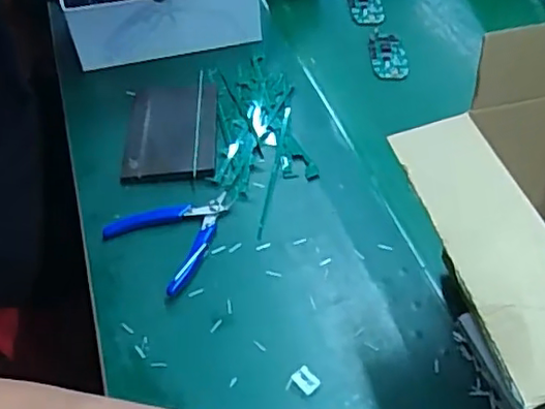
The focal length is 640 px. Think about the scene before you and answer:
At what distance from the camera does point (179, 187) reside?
2.155 ft

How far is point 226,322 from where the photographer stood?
55.9cm

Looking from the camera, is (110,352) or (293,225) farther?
(293,225)

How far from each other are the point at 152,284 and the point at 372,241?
208mm

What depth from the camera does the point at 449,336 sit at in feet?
1.780

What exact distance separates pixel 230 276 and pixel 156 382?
0.381 feet

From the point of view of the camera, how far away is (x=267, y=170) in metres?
0.677

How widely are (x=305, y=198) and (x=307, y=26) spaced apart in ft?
1.132

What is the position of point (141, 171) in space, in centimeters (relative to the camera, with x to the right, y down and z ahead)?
(-13.6, -3.4, 66.9)

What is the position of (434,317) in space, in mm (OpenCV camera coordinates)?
(141, 99, 560)

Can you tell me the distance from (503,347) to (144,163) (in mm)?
435

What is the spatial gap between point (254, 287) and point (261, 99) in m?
0.267

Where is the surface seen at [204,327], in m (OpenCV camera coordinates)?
(-0.059, 0.107, 0.556)

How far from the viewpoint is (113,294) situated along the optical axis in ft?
1.880

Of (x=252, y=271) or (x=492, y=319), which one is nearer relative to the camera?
(x=492, y=319)

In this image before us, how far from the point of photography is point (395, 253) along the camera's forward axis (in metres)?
0.600

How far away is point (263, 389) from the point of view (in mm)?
517

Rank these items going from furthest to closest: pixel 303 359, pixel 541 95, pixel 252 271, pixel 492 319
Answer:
pixel 252 271, pixel 303 359, pixel 541 95, pixel 492 319

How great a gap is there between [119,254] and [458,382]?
319mm

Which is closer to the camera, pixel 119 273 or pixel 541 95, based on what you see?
pixel 541 95

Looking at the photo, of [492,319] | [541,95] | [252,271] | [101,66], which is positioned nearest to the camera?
[492,319]

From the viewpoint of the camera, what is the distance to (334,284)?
1.914 feet

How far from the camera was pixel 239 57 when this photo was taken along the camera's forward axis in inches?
33.12
